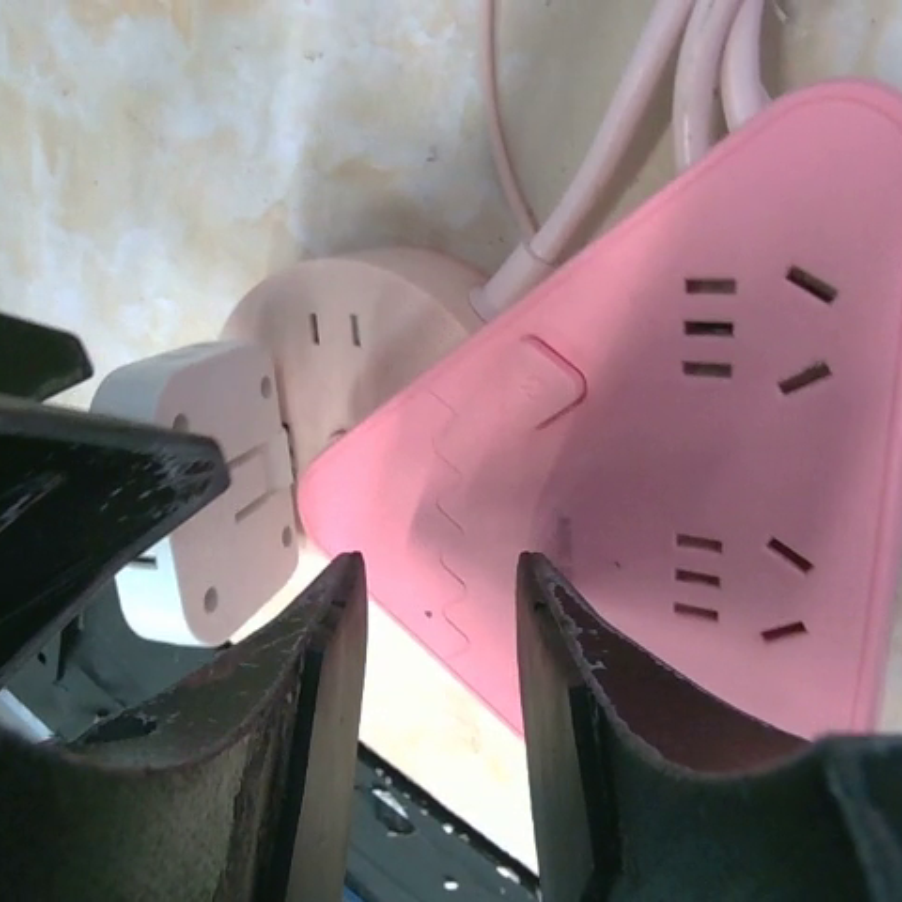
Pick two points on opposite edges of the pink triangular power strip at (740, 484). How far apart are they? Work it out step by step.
Physical size ~ 8.0 cm
Opposite edges: (568, 263), (882, 666)
Size in the image = sqrt((882 - 568)**2 + (666 - 263)**2) = 511 px
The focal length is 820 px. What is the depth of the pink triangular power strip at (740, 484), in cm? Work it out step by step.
Distance = focal length * physical size / size in the image = 820 * 8.0 / 511 = 12.8 cm
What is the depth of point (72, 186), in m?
0.271
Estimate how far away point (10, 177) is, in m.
0.286
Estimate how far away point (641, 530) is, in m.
0.138
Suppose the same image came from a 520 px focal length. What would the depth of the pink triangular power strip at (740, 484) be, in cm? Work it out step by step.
Distance = focal length * physical size / size in the image = 520 * 8.0 / 511 = 8.1 cm
